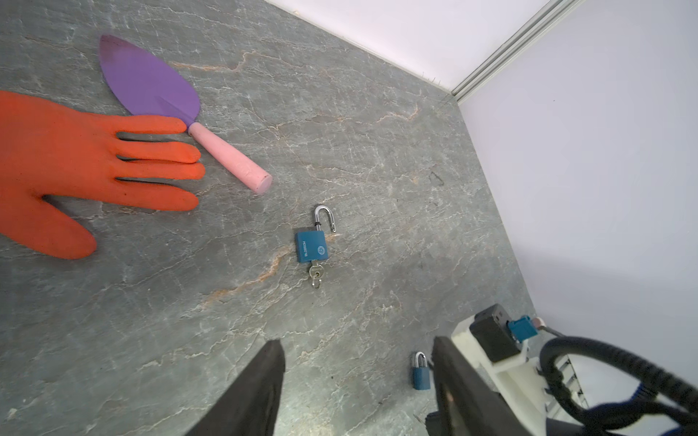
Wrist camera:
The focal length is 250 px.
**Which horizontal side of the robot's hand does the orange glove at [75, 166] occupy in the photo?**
Left.

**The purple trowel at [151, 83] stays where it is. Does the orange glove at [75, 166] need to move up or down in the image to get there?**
Up.

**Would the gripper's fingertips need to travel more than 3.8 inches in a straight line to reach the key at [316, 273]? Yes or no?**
Yes.

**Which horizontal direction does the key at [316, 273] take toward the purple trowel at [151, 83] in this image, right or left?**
Left.

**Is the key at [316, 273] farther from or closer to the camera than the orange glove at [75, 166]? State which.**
Farther.

